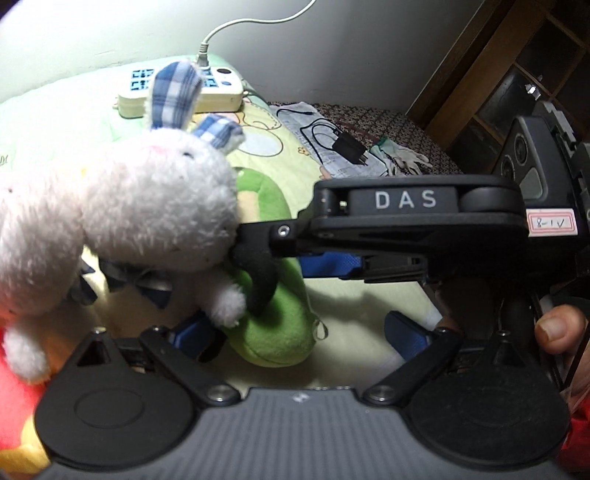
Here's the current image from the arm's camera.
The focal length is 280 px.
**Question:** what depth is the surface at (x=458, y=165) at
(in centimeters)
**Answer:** Close to 111.7 centimeters.

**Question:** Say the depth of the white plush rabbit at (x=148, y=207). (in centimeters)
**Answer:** Close to 8.6 centimeters.

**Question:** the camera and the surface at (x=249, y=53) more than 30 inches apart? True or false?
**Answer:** false

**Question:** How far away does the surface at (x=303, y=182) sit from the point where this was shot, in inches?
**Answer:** Approximately 11.9 inches.

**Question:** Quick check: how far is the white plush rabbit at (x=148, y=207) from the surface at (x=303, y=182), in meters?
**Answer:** Just about 0.230 meters.

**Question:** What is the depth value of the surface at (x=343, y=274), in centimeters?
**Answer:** It's roughly 18.1 centimeters from the lens.

